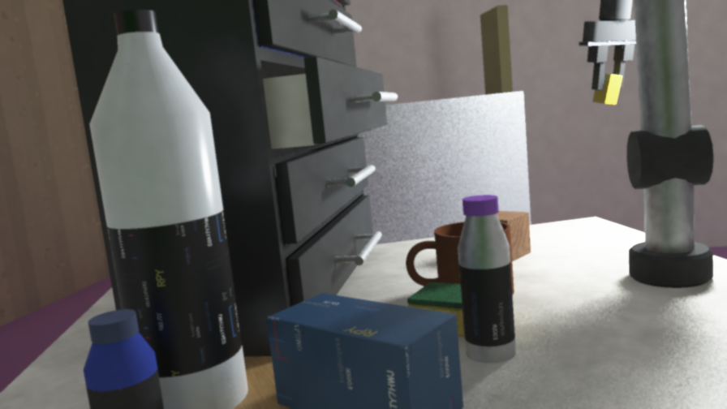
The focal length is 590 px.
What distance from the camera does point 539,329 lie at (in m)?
0.568

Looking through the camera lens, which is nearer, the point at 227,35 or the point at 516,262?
the point at 227,35

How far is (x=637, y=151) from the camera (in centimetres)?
64.7

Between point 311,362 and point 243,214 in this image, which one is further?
point 243,214

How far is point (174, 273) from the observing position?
1.429 ft

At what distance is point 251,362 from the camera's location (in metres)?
0.559

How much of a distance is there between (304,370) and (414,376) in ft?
0.316

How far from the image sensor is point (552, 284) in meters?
0.698

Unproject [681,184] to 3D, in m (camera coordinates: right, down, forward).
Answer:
(0.342, -0.021, 0.639)

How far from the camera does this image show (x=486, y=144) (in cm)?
132.5

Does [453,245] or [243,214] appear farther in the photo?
[453,245]

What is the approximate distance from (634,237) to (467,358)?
0.474 metres

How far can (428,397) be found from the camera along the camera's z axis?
1.311 ft

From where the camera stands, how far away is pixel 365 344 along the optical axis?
0.398m

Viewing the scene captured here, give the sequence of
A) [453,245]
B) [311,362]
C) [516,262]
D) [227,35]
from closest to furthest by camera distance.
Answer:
[311,362]
[227,35]
[453,245]
[516,262]

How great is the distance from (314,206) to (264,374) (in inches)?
7.21

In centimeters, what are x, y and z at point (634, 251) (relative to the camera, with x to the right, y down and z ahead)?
(30.8, 5.4, 67.6)

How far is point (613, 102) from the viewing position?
37.19 inches

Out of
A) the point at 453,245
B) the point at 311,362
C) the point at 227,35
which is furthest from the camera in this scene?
the point at 453,245

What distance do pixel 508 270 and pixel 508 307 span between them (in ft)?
0.105

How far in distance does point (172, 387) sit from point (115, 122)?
20.0 centimetres

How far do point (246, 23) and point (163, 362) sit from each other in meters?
0.289

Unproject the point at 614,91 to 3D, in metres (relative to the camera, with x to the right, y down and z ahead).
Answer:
(0.397, -0.179, 0.939)
